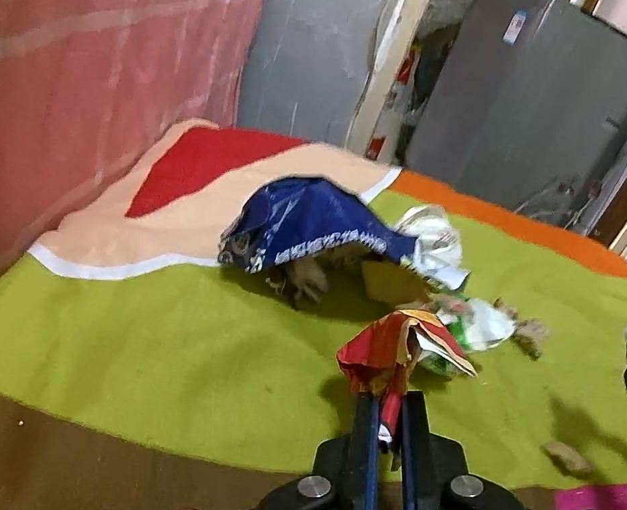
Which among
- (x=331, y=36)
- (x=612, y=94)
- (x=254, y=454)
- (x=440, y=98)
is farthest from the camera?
(x=440, y=98)

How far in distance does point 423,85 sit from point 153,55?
1.48 m

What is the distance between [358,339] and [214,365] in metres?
0.05

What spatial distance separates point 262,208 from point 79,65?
0.13 metres

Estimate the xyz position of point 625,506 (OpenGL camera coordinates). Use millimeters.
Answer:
(144, -118, -127)

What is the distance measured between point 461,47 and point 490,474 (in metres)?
1.43

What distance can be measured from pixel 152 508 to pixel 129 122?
243 millimetres

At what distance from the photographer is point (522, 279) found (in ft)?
0.87

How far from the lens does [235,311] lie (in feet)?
0.53

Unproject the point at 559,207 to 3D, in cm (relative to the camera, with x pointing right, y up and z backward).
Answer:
(73.6, 16.3, -109.1)

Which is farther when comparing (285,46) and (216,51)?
(285,46)

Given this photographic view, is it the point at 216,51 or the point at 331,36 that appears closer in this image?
the point at 216,51

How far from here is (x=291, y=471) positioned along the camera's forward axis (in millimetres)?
121

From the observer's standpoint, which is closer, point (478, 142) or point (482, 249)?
point (482, 249)

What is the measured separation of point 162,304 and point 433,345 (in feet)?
0.34

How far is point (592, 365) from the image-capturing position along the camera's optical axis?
8.32 inches

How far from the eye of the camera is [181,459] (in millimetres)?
112

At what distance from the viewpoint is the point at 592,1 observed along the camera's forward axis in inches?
50.23

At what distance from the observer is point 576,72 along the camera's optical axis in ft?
2.96

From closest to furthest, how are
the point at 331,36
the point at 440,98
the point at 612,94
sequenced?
1. the point at 331,36
2. the point at 612,94
3. the point at 440,98

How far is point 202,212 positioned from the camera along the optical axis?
212 mm

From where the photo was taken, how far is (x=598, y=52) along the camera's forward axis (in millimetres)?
852

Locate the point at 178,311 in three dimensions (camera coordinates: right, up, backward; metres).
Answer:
(-0.053, -0.021, -0.153)
